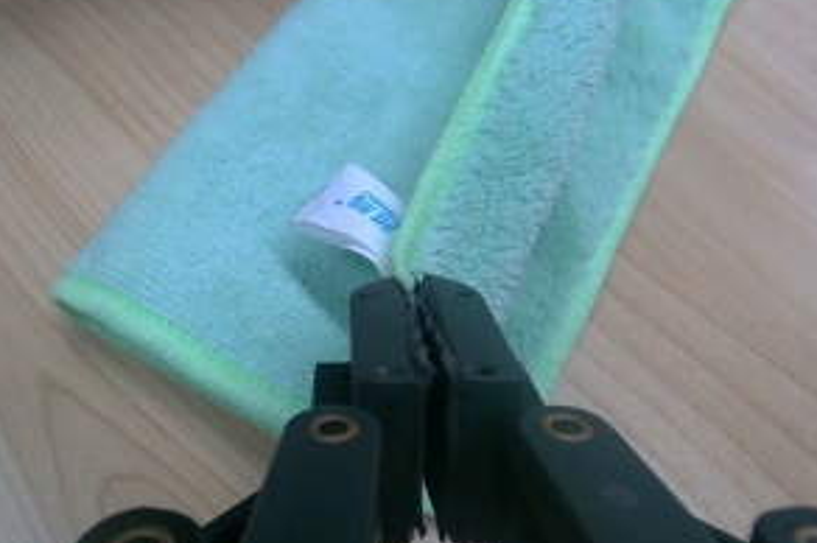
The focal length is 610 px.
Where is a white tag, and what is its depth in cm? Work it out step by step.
Pixel: (351, 211)
Edges: (320, 193), (394, 233)
Span in the image = sqrt((394 - 320)^2 + (233 - 193)^2) = 84 px
Physical span ≈ 2.1 cm
Distance from the camera = focal length * physical span / span in the image = 610 * 2.1 / 84 = 15.2 cm
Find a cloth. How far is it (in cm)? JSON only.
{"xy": [325, 127], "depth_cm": 17.6}
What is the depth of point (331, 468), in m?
0.065
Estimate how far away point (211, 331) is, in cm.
14.4
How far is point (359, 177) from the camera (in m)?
0.153
